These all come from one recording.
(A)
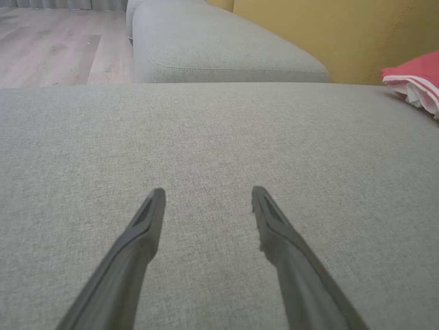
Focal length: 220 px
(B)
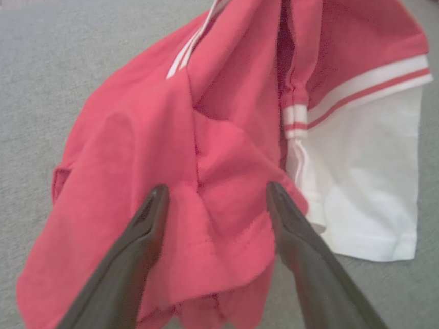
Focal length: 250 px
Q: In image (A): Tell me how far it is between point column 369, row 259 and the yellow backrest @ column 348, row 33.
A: Around 29.8in, point to point.
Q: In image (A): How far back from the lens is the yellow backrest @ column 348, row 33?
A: The yellow backrest @ column 348, row 33 sits about 27.1in away.
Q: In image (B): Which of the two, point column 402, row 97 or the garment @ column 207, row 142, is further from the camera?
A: The more distant is point column 402, row 97.
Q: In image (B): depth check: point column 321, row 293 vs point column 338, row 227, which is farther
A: The farther one is point column 338, row 227.
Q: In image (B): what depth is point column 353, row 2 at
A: 4.8in.
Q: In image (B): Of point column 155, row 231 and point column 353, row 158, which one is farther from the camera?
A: Farther: point column 353, row 158
